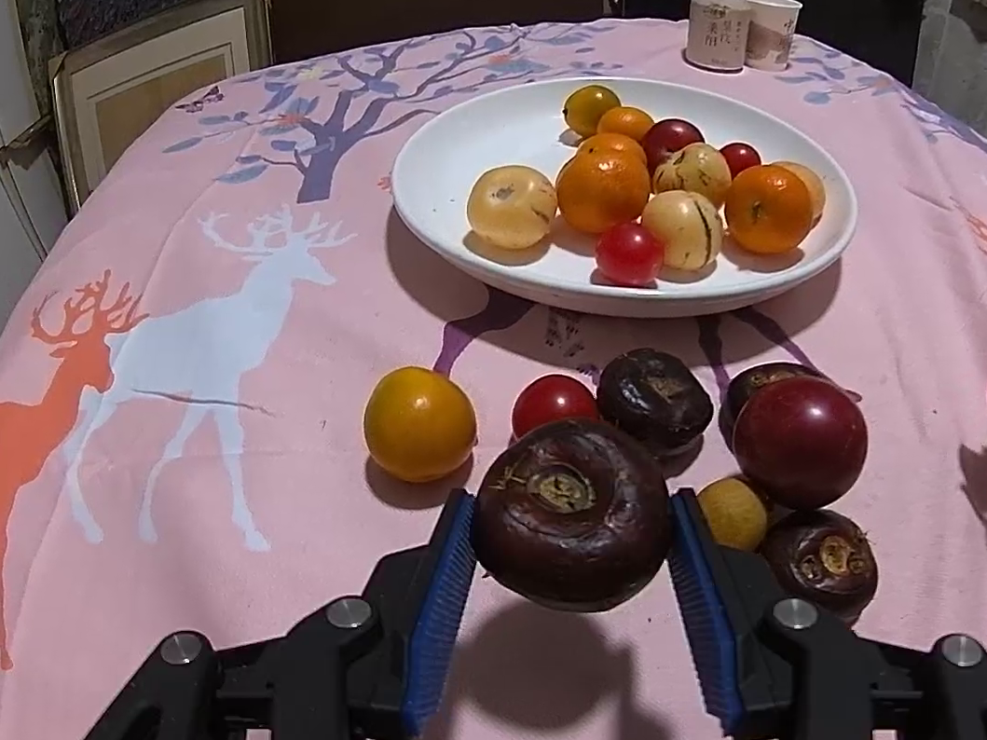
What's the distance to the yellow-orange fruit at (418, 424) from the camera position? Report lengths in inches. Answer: 6.9 inches
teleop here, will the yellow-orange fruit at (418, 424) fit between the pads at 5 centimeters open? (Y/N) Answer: Y
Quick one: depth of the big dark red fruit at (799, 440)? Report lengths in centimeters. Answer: 15.1 centimeters
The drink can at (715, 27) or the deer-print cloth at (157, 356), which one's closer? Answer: The deer-print cloth
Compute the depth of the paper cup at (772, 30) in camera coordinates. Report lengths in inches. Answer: 20.7 inches
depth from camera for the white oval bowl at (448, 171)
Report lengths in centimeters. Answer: 32.4 centimeters
